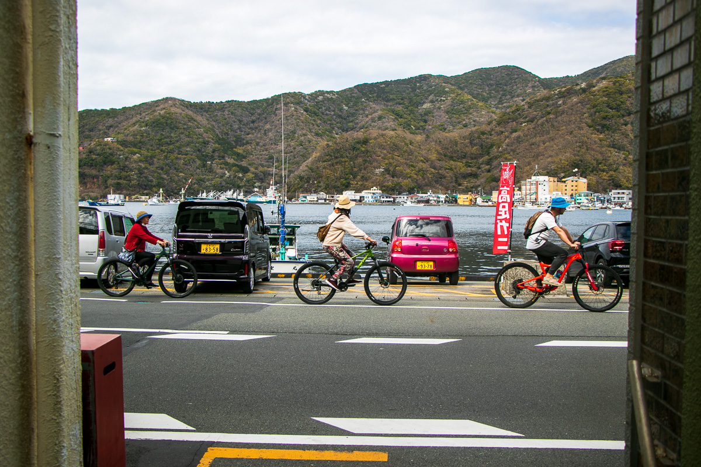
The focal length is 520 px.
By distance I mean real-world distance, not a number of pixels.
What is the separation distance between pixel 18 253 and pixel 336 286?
7.55 metres

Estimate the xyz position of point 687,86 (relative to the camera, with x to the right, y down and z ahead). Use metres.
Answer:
(1.36, -0.59, 2.10)

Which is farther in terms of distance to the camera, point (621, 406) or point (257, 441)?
point (621, 406)

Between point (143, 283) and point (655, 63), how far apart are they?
1023 cm

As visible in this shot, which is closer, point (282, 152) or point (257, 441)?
point (257, 441)

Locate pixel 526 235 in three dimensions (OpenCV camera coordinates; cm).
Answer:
(311, 4, 921)

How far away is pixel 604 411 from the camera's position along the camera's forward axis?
4.23 metres

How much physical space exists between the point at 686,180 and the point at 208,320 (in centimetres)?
688

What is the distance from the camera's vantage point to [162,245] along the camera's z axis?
35.1 ft

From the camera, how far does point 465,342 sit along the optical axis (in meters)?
6.45

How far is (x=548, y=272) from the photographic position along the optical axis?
910 cm

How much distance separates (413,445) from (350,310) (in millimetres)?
5307

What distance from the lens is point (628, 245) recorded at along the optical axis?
525 inches

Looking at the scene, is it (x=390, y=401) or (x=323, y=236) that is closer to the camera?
(x=390, y=401)

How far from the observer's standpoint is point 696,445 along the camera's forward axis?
189cm

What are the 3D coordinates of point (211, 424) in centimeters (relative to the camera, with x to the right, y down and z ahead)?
(-106, 145, 395)

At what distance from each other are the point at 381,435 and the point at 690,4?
3.11 meters

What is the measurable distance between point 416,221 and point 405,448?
10.7 m

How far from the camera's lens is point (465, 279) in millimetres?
15586

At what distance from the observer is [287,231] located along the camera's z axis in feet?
71.9

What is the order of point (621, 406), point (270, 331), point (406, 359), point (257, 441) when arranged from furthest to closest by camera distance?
point (270, 331), point (406, 359), point (621, 406), point (257, 441)

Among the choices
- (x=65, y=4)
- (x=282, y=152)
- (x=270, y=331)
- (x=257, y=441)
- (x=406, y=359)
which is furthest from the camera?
(x=282, y=152)

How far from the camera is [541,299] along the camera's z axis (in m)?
10.4
